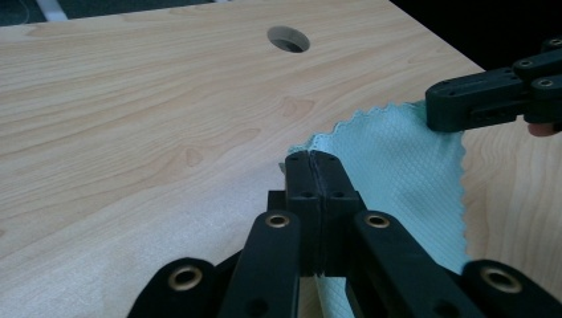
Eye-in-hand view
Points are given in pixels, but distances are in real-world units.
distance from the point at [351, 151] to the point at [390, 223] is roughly 76 millimetres
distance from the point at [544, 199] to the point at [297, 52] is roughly 284 millimetres
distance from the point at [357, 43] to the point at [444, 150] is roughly 240 millimetres
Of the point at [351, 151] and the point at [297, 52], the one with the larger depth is the point at [297, 52].
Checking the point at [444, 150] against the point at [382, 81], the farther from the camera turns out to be the point at [382, 81].
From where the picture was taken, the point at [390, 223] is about 71 millimetres away.
